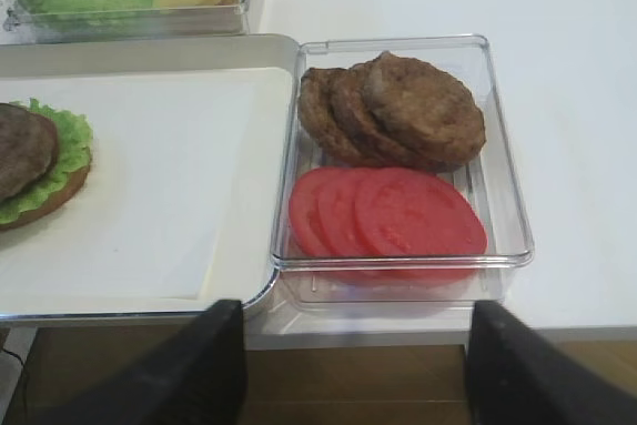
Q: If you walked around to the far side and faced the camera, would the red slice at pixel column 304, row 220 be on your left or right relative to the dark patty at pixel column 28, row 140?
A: left
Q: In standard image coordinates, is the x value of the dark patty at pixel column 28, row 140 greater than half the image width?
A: no
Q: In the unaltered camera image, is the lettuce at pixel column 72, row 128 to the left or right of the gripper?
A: left
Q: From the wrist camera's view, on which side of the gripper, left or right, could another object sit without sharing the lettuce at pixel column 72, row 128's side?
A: right
